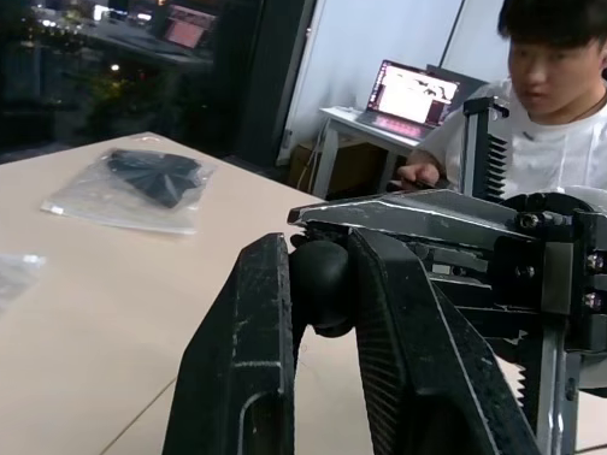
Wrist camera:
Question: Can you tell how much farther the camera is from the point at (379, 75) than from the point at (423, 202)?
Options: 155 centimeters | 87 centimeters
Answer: 155 centimeters

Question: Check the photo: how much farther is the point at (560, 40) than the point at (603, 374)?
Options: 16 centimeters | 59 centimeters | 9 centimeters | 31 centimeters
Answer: 59 centimeters

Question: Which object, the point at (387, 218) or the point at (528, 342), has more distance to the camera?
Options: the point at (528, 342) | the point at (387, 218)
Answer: the point at (528, 342)

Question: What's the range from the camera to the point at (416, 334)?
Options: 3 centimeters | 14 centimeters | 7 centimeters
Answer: 7 centimeters

